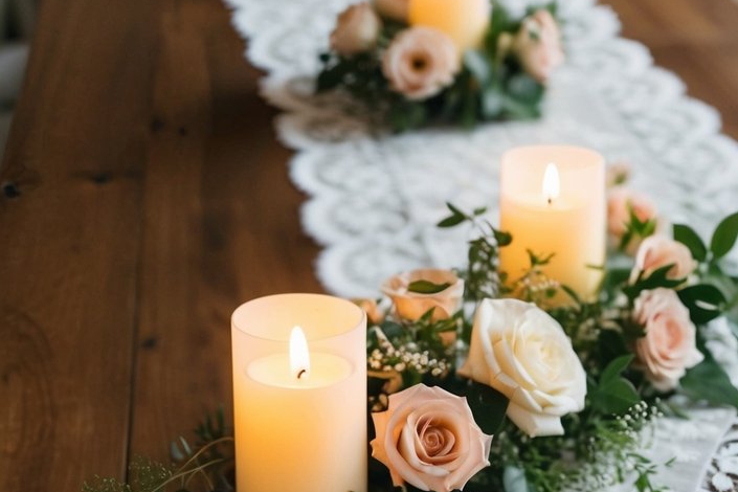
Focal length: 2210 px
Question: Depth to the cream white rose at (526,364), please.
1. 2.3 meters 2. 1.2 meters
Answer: 2. 1.2 meters

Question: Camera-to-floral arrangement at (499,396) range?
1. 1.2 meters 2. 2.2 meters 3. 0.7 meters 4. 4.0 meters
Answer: 1. 1.2 meters

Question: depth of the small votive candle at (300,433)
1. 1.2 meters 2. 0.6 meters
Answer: 1. 1.2 meters

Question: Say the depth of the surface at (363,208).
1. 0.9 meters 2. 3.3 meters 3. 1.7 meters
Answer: 3. 1.7 meters

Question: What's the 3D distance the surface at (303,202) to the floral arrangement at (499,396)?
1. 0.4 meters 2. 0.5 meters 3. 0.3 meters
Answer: 2. 0.5 meters

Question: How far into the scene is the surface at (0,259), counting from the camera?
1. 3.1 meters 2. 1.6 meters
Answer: 2. 1.6 meters

